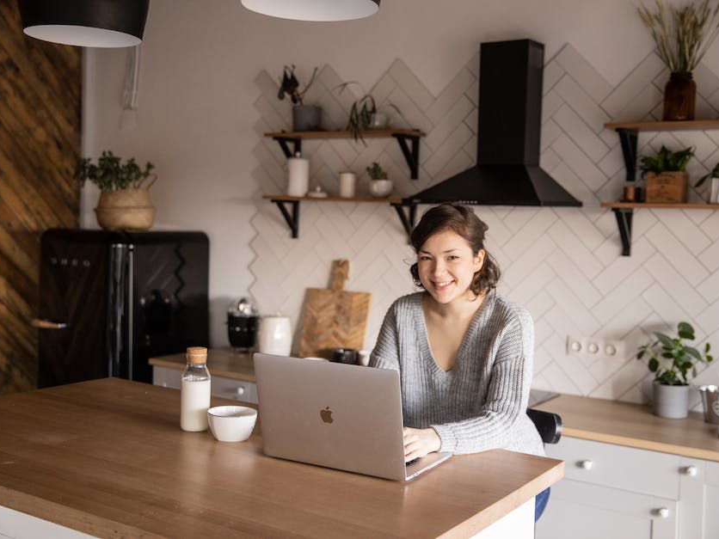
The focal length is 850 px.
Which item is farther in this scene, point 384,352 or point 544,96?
point 544,96

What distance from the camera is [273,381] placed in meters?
1.97

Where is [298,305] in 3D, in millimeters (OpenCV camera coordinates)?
(-307, 183, 4298)

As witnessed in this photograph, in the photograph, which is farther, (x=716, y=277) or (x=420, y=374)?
(x=716, y=277)

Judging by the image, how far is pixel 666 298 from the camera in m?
3.30

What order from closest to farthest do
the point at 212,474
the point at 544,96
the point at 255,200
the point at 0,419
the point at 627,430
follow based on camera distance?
the point at 212,474
the point at 0,419
the point at 627,430
the point at 544,96
the point at 255,200

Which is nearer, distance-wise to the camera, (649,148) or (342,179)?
(649,148)

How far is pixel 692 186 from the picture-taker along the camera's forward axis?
3.23m

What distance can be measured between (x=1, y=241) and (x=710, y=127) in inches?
139

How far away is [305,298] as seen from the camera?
426cm

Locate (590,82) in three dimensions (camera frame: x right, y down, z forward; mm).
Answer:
(927, -753, 3423)

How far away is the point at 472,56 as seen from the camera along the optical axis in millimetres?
3678

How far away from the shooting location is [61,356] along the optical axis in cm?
430

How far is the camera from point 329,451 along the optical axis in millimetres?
1907

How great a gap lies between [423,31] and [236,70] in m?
1.13

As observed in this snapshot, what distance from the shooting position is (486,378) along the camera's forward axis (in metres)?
2.42

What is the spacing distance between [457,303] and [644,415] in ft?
3.48

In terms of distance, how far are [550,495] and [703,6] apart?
6.16 ft

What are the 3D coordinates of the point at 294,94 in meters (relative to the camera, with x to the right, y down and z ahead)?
(-0.32, -0.86, 4.14)

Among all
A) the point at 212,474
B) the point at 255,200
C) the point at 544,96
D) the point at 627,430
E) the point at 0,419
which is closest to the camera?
the point at 212,474

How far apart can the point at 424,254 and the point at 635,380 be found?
1315 millimetres

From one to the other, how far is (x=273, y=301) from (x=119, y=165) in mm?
1203

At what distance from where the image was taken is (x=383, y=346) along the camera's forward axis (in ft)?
8.67
